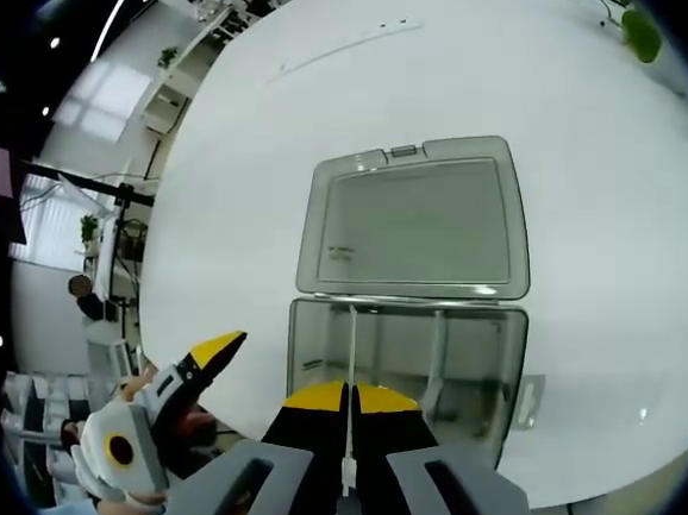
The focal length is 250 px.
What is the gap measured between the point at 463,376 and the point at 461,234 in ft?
0.336

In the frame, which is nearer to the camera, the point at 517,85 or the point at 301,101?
the point at 517,85

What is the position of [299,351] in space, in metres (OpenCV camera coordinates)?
(-0.035, 0.073, 0.184)

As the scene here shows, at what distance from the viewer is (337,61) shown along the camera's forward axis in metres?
0.290

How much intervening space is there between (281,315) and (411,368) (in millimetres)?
139

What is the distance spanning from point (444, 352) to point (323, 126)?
267mm

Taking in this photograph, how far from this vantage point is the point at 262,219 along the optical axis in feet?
0.947

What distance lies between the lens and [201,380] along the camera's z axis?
0.513ft

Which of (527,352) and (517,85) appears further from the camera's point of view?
(517,85)

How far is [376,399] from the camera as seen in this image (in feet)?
0.308

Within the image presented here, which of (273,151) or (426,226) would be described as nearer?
(426,226)

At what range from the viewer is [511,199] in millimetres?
136

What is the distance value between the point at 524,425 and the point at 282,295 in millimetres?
238

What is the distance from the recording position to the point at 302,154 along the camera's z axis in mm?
277

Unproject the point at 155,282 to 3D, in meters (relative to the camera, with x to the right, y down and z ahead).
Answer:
(-0.435, 0.051, 0.461)

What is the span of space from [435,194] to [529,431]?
0.649 feet

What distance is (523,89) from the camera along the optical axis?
0.160 meters

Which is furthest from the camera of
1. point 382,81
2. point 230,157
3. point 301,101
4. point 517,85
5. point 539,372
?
point 230,157

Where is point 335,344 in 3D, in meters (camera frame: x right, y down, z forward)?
(-0.008, 0.076, 0.211)

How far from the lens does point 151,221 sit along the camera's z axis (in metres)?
0.550

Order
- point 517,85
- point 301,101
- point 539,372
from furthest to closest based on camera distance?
point 301,101
point 517,85
point 539,372

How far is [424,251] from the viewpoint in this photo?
163 millimetres

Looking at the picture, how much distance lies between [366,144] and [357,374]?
21.5cm
